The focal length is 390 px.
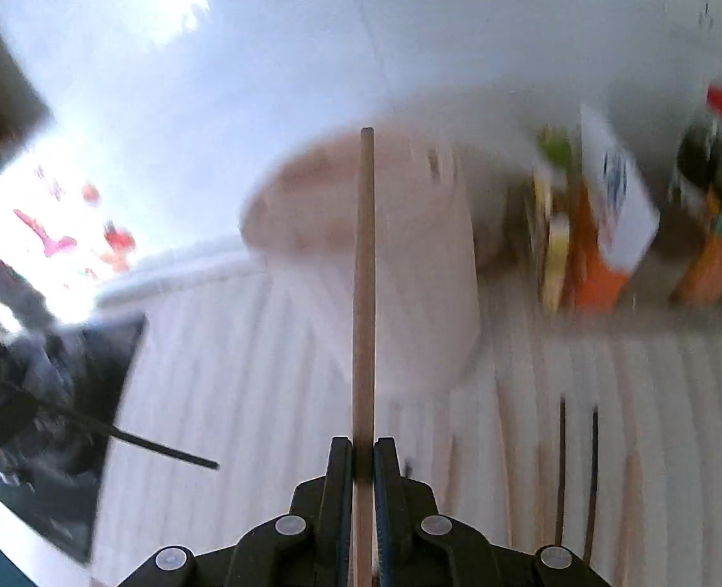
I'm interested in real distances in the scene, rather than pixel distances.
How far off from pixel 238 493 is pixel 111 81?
41.7 cm

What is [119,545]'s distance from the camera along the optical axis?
326mm

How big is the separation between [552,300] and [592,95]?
0.209 metres

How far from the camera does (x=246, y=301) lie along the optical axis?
458 mm

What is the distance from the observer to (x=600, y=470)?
0.881 ft

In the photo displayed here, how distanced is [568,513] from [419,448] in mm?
152

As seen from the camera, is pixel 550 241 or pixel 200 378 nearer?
pixel 550 241

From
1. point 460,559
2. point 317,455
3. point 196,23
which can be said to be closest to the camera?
point 460,559

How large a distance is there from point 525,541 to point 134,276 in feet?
1.945

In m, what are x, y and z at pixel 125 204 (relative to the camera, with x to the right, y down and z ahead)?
(-0.282, -0.115, 0.398)

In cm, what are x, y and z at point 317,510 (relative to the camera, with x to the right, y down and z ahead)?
(-1.0, 5.0, 7.9)

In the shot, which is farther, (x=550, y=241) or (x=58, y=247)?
(x=58, y=247)

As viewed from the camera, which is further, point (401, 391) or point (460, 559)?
point (401, 391)

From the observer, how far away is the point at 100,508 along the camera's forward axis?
0.360m

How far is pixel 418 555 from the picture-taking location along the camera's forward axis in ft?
0.213

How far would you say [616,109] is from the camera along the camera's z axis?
27.6cm

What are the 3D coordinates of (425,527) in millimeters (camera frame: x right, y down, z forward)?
(14, 49, 70)

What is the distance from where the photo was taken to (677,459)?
24.4 centimetres

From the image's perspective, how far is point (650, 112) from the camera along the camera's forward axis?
26.4 cm

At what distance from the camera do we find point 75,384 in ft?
1.383

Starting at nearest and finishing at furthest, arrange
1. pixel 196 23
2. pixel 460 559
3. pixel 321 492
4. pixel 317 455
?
pixel 460 559 → pixel 321 492 → pixel 196 23 → pixel 317 455

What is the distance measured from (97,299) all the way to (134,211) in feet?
0.852

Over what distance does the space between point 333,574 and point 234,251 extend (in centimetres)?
43.5
